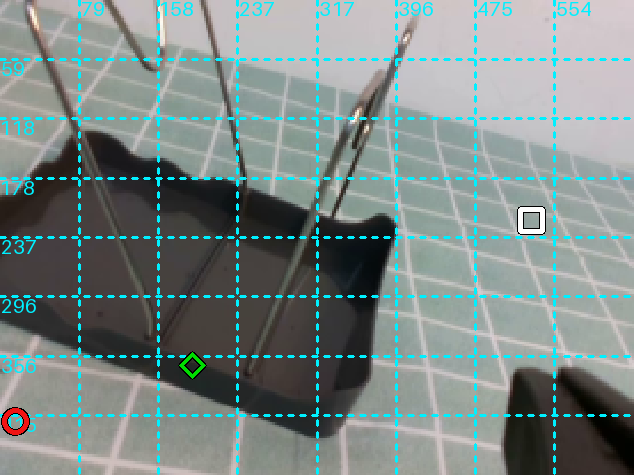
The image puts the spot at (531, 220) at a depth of 52.8 cm.
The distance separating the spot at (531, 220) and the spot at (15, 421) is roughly 42.7 cm.
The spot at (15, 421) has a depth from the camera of 26.5 cm.
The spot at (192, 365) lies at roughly 29.1 cm from the camera.
